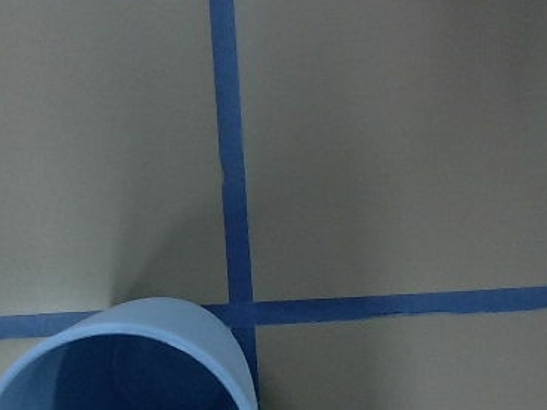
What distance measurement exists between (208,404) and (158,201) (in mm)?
86

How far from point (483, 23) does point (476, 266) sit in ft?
0.320

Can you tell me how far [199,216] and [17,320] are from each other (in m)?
0.088

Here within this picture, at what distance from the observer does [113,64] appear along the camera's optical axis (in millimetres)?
279

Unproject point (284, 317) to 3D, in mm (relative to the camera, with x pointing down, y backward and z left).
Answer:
(47, -283, -5)

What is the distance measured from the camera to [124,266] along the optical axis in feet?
0.925

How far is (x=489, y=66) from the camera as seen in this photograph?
11.06 inches

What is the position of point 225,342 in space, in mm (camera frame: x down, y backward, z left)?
(48, -236, 17)

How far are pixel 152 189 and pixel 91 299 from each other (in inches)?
2.06

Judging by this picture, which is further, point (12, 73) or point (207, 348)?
point (12, 73)

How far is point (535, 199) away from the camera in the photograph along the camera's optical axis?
0.283 m

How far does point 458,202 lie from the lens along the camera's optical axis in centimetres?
28.3

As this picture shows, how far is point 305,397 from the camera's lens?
0.285 m

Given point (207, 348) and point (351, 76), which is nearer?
point (207, 348)

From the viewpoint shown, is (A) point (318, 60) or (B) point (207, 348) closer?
(B) point (207, 348)

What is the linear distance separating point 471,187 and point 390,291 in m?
0.054

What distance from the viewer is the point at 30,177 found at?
0.281m

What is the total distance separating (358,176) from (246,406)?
12.6cm

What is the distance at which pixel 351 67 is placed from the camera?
0.920ft

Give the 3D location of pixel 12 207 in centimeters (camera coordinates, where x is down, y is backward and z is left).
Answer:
(0.1, -28.1, 10.7)

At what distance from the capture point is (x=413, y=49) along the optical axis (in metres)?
0.280
